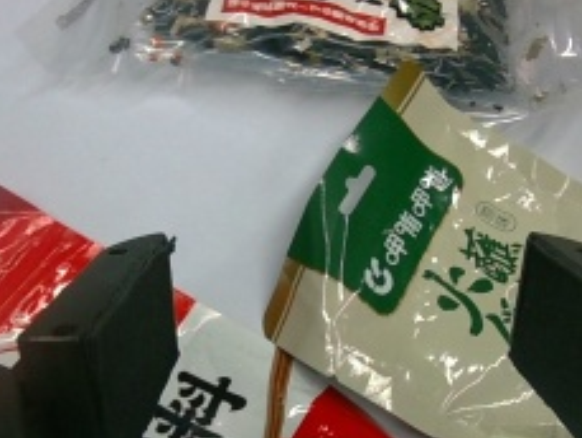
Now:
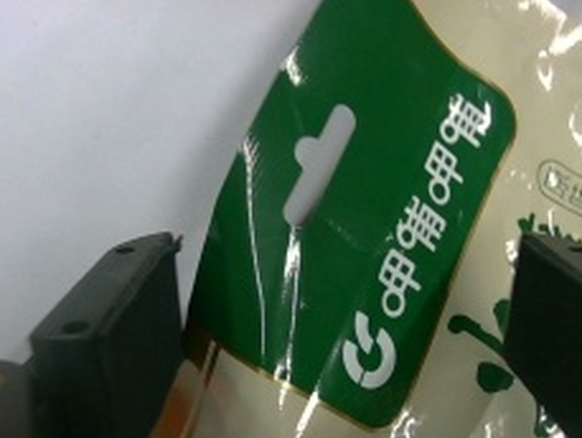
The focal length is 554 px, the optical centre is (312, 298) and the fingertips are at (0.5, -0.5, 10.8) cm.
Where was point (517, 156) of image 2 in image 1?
[464, 198]
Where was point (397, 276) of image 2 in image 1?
[394, 246]
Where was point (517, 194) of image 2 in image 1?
[464, 216]
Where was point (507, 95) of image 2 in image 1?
[458, 168]
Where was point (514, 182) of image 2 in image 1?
[462, 210]
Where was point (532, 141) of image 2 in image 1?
[473, 191]
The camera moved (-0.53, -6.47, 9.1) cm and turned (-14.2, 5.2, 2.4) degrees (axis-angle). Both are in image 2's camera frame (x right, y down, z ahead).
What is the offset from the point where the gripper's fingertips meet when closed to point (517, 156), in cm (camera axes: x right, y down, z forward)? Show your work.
Match in image 1: (464, 198)
Lens distortion: small
With the camera's turn undone = (464, 198) rotated by (14.2, -5.2, -2.4) degrees = (413, 44)
Disparity in y = 44 - 156 = -112 px
Pixels from centre = 44 - 298 = -254 px
Depth = (focal length * move down - pixels from centre * move ahead) / disparity = (554 * (-6.47) - (-254) * 9.1) / (-112) = (-3584.38 - (-2311.4)) / (-112) = -1272.98 / (-112) = 11.4 cm
Right of the camera = (x - centre x) * depth / focal length = (517 - 312) * 11.4 / 554 = 4.2 cm
Down from the camera = (y - centre y) * depth / focal length = (156 - 298) * 11.4 / 554 = -2.9 cm
From the fingertips = (right, down, depth) - fingertips = (4.2, -2.9, 11.4) - (0.5, -0.5, 10.8) = (3.7, -2.4, 0.6) cm
Between the fingers? no
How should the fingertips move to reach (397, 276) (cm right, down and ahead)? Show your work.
Match in image 1: (394, 246)
Lens distortion: small
With the camera's turn undone = (394, 246) rotated by (14.2, -5.2, -2.4) degrees = (341, 100)
Disparity in y = 100 - 276 = -176 px
Pixels from centre = 100 - 298 = -198 px
Depth = (focal length * move down - pixels from centre * move ahead) / disparity = (554 * (-6.47) - (-198) * 9.1) / (-176) = (-3584.38 - (-1801.8)) / (-176) = -1782.58 / (-176) = 10.1 cm
Right of the camera = (x - centre x) * depth / focal length = (397 - 312) * 10.1 / 554 = 1.5 cm
Down from the camera = (y - centre y) * depth / focal length = (276 - 298) * 10.1 / 554 = -0.4 cm
From the fingertips = (right, down, depth) - fingertips = (1.5, -0.4, 10.1) - (0.5, -0.5, 10.8) = (1.0, 0.1, -0.7) cm
Between the fingers? yes
